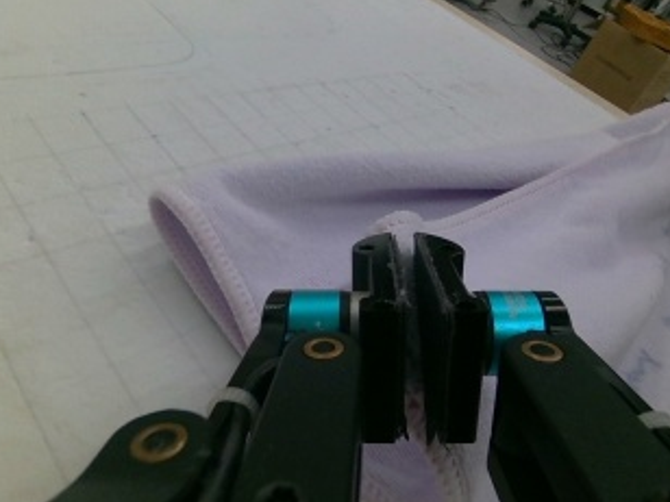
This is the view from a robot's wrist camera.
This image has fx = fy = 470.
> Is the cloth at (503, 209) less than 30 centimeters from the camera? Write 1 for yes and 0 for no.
1
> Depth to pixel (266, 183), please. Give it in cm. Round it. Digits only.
18
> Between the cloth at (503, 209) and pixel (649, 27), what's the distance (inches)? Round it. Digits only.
106
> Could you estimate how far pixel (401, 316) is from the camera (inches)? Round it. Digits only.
3
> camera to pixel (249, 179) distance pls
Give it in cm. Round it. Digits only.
18
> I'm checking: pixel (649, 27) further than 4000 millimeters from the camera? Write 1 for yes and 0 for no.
0
